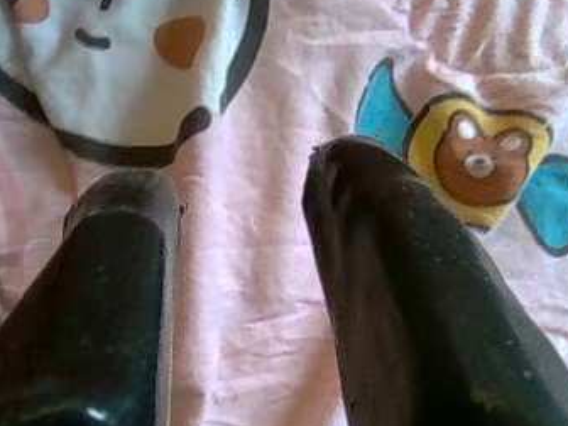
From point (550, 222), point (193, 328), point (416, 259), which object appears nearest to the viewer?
point (416, 259)

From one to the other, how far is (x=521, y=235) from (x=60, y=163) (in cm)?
22.0

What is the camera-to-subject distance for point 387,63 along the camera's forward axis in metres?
0.338

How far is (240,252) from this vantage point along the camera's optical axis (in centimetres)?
29.5

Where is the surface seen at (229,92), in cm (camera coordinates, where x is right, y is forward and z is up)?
(-2.5, 30.4, 5.3)

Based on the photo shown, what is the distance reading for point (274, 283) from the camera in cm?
29.9

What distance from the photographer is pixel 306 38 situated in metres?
0.321

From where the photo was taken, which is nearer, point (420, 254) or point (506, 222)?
point (420, 254)

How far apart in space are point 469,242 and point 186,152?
233mm

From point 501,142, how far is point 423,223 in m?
0.279

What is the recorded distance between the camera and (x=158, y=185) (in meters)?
0.094

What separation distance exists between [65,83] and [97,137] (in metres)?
0.028

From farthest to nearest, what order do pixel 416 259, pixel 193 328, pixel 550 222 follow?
pixel 550 222, pixel 193 328, pixel 416 259

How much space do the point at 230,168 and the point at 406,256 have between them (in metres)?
0.232

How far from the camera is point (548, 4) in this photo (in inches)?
14.97

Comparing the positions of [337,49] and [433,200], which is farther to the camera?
[337,49]

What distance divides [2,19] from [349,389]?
0.274 meters

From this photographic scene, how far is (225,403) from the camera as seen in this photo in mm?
280

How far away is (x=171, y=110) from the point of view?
0.986 feet

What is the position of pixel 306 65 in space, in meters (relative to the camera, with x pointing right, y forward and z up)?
(0.009, 0.320, 0.068)

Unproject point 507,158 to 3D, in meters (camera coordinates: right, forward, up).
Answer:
(0.107, 0.335, 0.026)

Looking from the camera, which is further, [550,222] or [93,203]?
[550,222]

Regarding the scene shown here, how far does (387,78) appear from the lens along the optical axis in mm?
337
